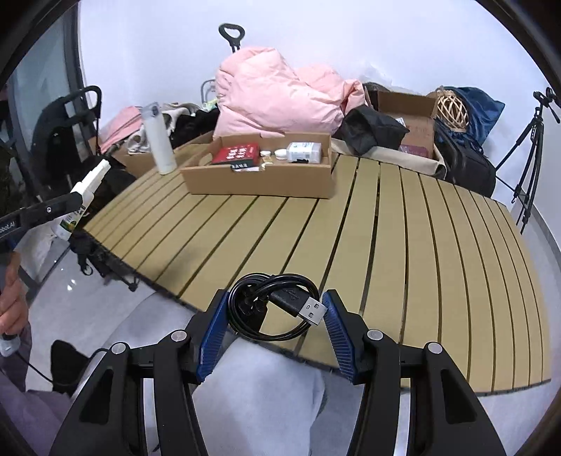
- the point at [307, 197] depth estimate: 0.413 meters
- range delta the point at [297, 121] minus the point at [316, 203]: 0.136 meters
- the point at [364, 84] camera range: 0.646 meters
- estimated depth of the point at [393, 154]: 0.523 meters
